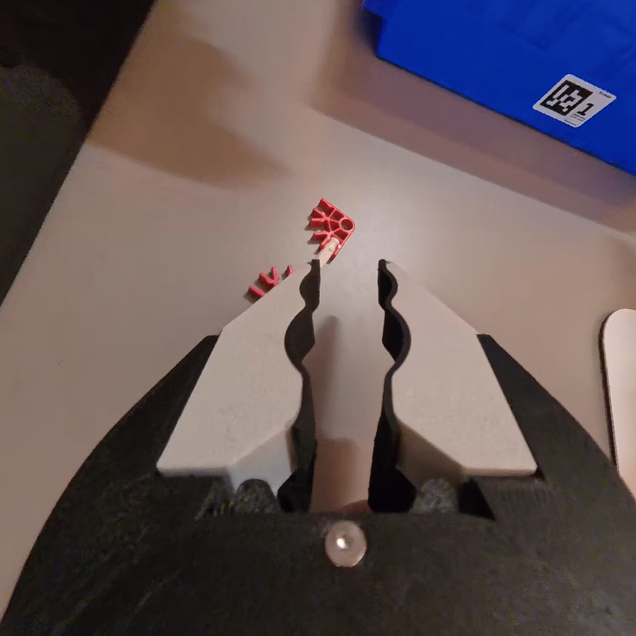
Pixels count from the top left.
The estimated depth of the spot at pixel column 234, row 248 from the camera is 17.2 cm.
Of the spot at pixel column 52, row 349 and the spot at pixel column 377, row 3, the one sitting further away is the spot at pixel column 377, row 3.
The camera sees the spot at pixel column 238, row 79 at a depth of 19.4 cm.
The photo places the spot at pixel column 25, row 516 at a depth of 13.4 cm.
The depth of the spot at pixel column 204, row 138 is 18.1 cm.
